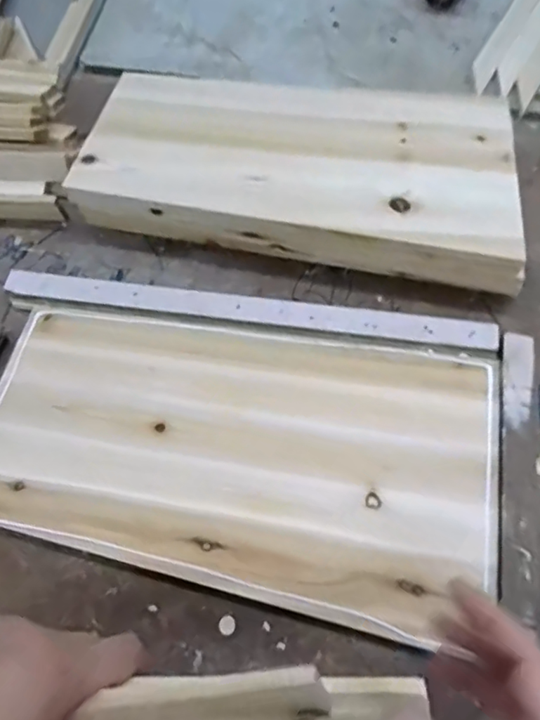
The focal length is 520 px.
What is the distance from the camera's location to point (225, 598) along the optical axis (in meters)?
0.382

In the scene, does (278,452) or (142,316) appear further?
(142,316)

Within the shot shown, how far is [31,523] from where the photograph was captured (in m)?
0.404

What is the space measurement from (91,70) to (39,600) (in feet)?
2.001

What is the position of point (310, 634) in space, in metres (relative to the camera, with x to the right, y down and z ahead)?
(0.029, 0.200, 0.369)

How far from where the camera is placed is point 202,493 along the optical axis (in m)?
0.410

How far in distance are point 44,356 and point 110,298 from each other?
3.11 inches

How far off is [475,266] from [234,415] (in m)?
0.253

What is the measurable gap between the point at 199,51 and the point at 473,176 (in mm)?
393

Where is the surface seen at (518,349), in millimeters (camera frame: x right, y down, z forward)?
(217, -8, 455)

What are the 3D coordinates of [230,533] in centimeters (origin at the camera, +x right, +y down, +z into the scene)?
(-3.1, 13.5, 39.6)

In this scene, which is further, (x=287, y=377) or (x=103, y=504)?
(x=287, y=377)

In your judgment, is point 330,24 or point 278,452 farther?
point 330,24

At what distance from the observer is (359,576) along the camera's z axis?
0.381 m

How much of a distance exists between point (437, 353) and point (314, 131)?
0.858ft

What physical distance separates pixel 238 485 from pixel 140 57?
0.554 metres

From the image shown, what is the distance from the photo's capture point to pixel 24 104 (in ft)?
1.790

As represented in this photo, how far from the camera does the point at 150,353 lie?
463mm

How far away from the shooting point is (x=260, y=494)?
41.0 cm

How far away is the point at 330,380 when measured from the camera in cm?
44.9

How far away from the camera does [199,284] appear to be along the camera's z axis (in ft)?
1.658

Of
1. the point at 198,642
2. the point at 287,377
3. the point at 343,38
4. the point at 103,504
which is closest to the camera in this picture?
the point at 198,642

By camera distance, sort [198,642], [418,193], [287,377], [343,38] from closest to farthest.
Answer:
[198,642] < [287,377] < [418,193] < [343,38]
